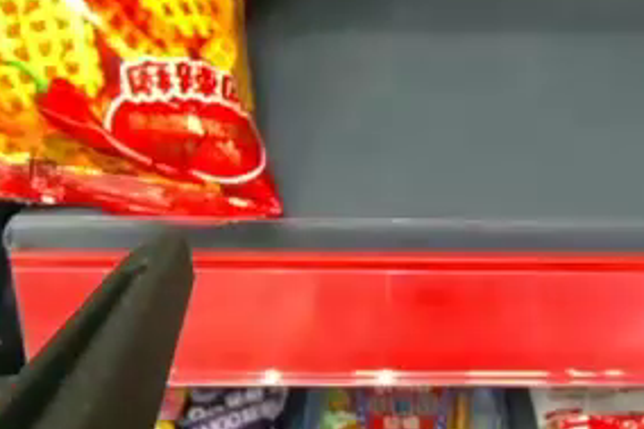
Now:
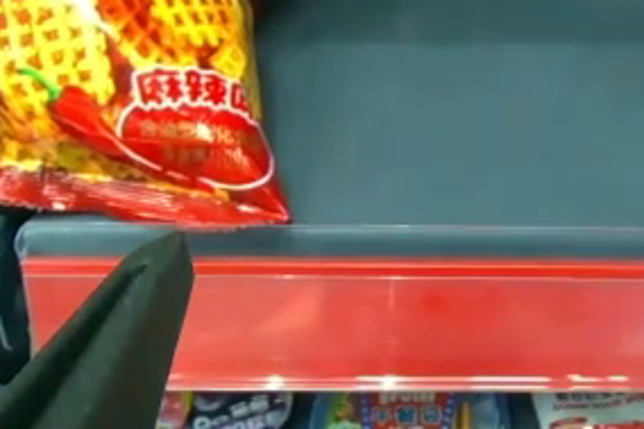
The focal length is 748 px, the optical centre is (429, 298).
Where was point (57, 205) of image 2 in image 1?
[46, 198]
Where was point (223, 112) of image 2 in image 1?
[214, 104]
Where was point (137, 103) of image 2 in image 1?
[126, 95]
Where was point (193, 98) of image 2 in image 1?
[184, 90]
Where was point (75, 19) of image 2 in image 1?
[63, 10]
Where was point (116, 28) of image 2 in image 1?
[104, 19]
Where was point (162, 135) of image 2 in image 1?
[151, 127]
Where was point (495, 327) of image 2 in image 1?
[490, 322]
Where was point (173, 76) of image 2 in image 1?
[163, 67]
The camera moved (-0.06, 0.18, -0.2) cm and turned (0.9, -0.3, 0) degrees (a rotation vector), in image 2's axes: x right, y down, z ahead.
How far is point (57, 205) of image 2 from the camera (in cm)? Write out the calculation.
Same point in image 1: (46, 198)
Lens distortion: small
Without the rotation = (46, 198) rotated by (-0.9, 0.3, 0) degrees = (52, 210)
Shift in x = 52 − 57 = -5 px, too small to triangulate
Depth by eye ≈ 21.1 cm
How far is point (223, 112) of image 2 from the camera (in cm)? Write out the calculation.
Same point in image 1: (214, 104)
Lens distortion: small
Without the rotation = (214, 104) rotated by (-0.9, 0.3, 0) degrees = (219, 117)
Shift in y = 117 − 112 = 5 px, too small to triangulate
Depth by eye ≈ 20.1 cm
